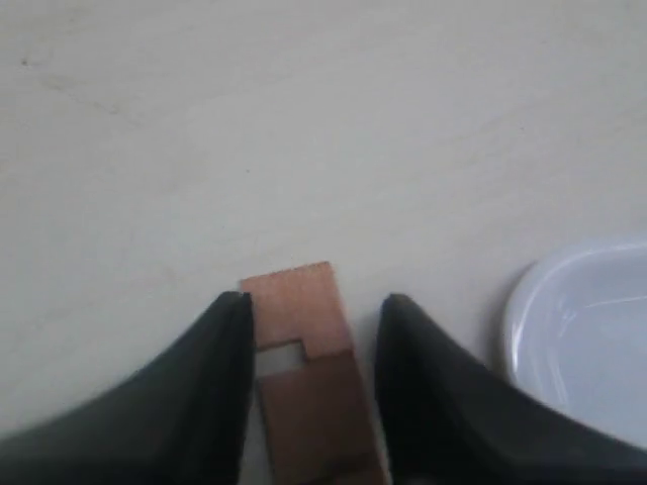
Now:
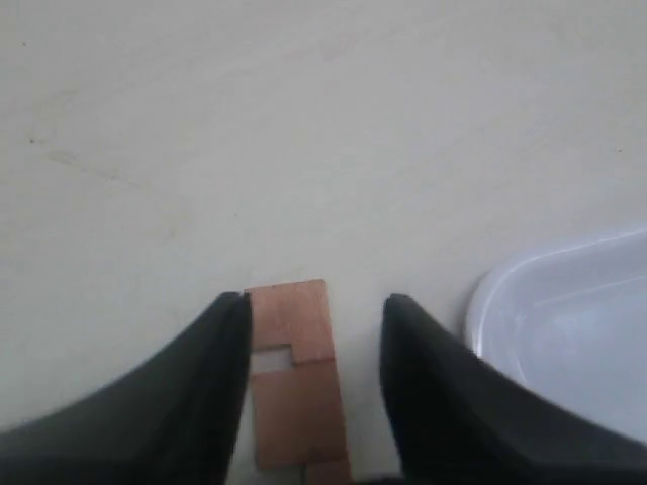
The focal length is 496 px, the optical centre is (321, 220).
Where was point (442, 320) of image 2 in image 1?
[473, 314]
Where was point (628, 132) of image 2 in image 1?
out of view
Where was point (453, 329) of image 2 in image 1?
[485, 326]
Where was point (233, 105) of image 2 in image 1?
[257, 48]
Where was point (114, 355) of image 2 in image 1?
[94, 311]
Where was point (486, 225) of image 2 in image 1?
[533, 213]
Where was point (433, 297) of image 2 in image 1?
[465, 286]
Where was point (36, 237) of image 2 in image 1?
[19, 169]
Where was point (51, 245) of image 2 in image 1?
[34, 179]
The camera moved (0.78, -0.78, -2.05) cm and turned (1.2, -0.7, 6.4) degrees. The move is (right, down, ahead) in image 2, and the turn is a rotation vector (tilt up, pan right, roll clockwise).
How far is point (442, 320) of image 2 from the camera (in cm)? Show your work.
Match in image 1: (473, 314)
Lens distortion: small
Corrected for the turn = (473, 314) rotated by (-1.2, 0.7, -6.4) degrees = (490, 307)
Shift in x = 490 - 442 = 48 px
Pixels from centre = 490 - 321 = 169 px
Depth = (focal length · move right - pixels from centre · move ahead) / shift = (496 · 0.78 - 169 · (-2.05)) / 48 = (386.88 - (-346.45)) / 48 = 733.33 / 48 = 15.3 cm
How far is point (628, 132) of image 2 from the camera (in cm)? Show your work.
Match in image 1: out of view, so can't triangulate
Estimated depth ≈ 17.5 cm
